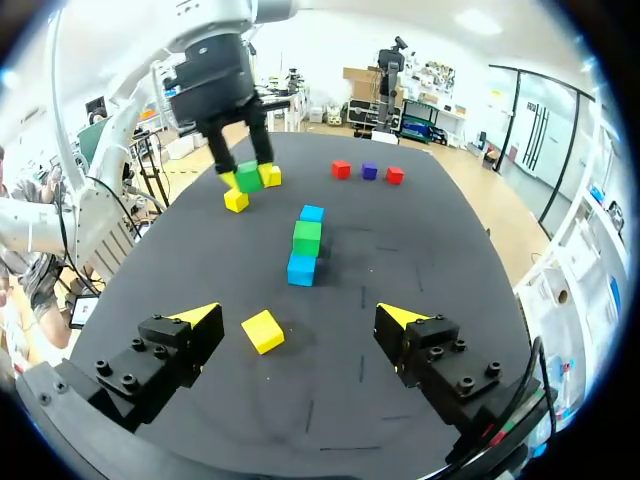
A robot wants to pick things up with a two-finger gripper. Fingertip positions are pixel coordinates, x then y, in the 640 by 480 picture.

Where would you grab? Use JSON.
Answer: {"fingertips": [[244, 348], [286, 324]]}

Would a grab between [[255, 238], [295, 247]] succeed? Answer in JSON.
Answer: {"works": false, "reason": "finger_hits_object"}

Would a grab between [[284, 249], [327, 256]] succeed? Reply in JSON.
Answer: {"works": true}

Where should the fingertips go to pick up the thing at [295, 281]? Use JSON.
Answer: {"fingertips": [[283, 251], [326, 258]]}

